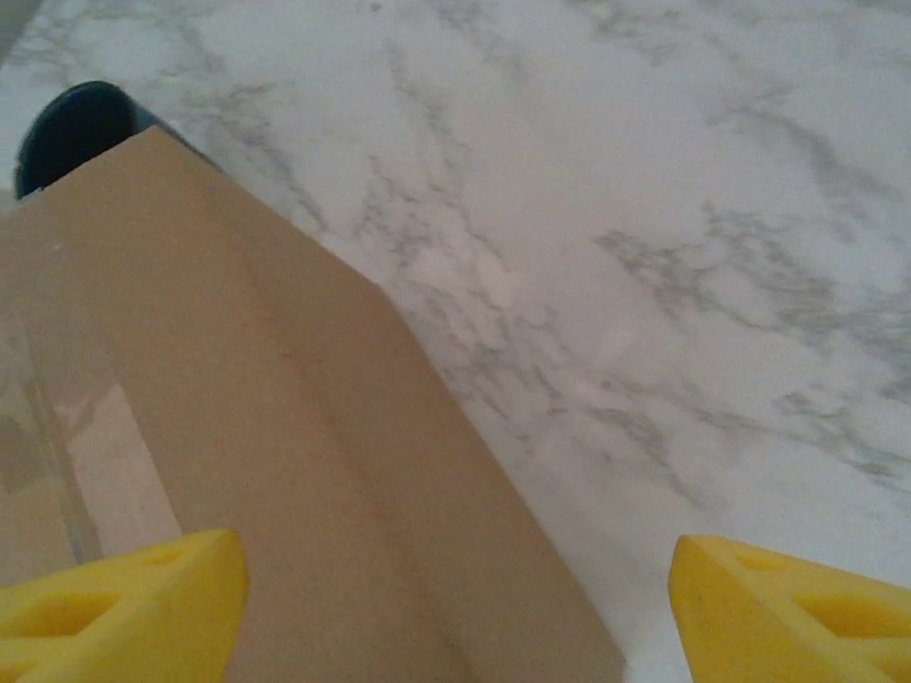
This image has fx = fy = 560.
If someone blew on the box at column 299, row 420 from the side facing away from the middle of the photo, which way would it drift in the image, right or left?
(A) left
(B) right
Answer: B
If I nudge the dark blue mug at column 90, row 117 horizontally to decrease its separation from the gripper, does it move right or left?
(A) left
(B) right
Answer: B
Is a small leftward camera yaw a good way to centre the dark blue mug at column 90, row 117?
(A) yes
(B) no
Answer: A
